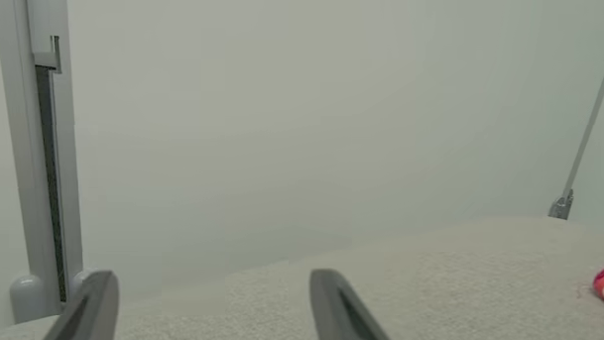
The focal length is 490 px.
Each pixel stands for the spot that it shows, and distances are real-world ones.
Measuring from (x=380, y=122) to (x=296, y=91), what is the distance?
0.168 meters

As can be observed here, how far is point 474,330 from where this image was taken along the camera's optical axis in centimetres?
29.0

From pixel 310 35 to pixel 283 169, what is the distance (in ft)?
0.571

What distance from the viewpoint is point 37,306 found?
53.4cm

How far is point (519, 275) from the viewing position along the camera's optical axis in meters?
0.380

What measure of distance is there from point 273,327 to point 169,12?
0.394 metres

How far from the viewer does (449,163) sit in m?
0.903

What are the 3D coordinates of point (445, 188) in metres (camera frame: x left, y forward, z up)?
(-0.252, 0.921, -0.037)

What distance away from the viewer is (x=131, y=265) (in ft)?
1.948

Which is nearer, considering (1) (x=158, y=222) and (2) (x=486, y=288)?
(2) (x=486, y=288)

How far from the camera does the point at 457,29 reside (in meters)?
0.809

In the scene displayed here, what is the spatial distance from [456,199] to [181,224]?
548 millimetres

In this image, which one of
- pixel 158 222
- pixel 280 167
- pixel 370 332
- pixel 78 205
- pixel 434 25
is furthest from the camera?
pixel 434 25

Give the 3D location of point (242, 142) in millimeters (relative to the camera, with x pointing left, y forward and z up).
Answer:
(77, 639, 36)

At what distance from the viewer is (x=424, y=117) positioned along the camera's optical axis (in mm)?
829

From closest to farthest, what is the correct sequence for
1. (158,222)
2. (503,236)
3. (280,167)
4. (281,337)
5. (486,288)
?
(281,337), (486,288), (503,236), (158,222), (280,167)

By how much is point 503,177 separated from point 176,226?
26.61 inches

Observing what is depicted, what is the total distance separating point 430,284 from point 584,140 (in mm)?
939

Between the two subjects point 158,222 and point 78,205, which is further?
point 158,222

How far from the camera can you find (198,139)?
0.601 meters

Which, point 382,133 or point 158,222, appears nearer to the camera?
point 158,222

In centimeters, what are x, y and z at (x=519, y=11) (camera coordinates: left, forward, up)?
(-34.1, 87.9, 24.8)

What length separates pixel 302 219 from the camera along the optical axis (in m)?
0.743
